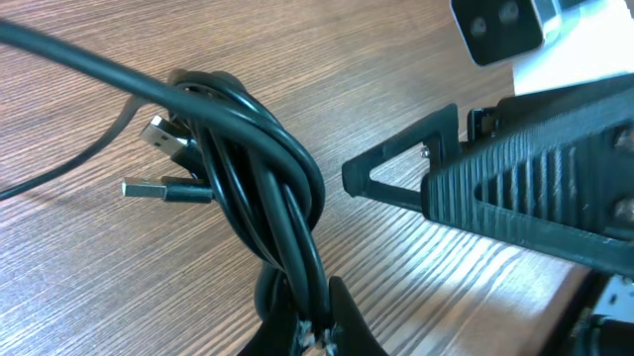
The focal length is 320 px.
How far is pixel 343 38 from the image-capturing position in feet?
1.062

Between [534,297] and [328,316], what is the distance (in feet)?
1.195

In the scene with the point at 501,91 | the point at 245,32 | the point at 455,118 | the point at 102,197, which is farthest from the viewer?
the point at 501,91

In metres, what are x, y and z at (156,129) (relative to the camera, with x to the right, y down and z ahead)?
(-0.054, -0.017, 0.107)

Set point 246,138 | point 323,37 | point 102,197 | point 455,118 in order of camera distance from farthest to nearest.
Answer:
point 323,37 → point 102,197 → point 455,118 → point 246,138

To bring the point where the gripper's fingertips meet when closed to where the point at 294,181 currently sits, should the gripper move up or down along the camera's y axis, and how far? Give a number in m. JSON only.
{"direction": "up", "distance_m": 0.033}

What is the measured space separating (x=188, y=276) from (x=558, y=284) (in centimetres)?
38.9

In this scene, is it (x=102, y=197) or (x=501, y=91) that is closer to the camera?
(x=102, y=197)

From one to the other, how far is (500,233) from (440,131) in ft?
0.296

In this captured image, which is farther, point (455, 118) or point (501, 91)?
point (501, 91)

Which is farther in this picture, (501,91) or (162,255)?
(501,91)

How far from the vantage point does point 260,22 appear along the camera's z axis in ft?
0.955

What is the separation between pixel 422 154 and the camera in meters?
0.313

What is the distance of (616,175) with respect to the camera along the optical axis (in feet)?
0.325

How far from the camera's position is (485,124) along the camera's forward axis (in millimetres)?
180

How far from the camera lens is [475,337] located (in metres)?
0.299

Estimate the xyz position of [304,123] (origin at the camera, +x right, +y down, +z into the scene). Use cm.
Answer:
(-1.2, -4.9, 28.4)

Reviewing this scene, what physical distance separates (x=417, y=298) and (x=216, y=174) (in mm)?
262

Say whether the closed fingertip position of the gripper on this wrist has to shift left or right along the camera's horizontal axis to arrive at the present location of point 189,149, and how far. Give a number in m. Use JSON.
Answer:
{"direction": "left", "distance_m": 0.043}

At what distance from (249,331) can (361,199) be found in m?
0.140

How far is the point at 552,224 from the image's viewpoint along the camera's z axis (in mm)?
99

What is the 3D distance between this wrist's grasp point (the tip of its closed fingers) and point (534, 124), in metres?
0.083

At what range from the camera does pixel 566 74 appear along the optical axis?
14.1 cm

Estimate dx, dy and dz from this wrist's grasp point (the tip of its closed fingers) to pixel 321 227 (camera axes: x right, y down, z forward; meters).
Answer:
(0.004, 0.007, 0.171)

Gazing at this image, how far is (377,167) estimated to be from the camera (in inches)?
11.92

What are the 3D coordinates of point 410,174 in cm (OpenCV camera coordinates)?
(9.1, -0.4, 31.5)

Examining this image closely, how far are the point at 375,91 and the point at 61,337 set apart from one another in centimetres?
30.9
